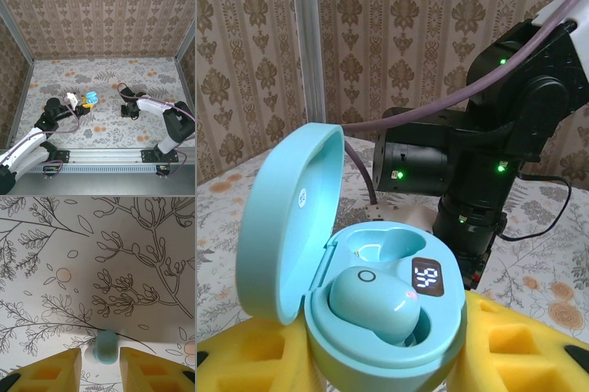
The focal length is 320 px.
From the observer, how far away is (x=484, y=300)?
0.270 feet

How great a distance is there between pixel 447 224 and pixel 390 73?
1.891 ft

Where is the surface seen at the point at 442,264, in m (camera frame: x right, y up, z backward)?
(0.014, -0.019, -0.091)

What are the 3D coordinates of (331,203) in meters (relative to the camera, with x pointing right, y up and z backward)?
(-0.020, -0.002, -0.103)

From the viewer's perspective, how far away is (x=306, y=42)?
805 millimetres

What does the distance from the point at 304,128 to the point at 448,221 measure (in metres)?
0.241

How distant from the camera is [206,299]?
38.5 centimetres

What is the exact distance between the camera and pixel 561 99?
8.71 inches

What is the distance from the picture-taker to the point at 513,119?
0.229 m

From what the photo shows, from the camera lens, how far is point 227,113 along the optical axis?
668mm

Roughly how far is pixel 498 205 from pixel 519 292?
0.632 ft

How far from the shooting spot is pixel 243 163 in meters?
0.689

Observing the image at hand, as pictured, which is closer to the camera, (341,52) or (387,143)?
(387,143)

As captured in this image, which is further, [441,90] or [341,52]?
[341,52]

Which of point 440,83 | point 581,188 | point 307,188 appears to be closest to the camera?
point 307,188

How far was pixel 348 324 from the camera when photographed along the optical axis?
67 millimetres

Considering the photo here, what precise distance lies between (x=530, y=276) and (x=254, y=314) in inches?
17.75

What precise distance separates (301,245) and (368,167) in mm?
616

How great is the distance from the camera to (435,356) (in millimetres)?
64

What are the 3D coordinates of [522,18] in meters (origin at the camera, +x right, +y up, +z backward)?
(0.245, 0.336, -0.609)

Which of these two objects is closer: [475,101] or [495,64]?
[495,64]

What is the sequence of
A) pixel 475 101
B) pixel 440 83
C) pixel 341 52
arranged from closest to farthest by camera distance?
pixel 475 101
pixel 440 83
pixel 341 52

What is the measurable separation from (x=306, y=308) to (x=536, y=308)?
399 mm
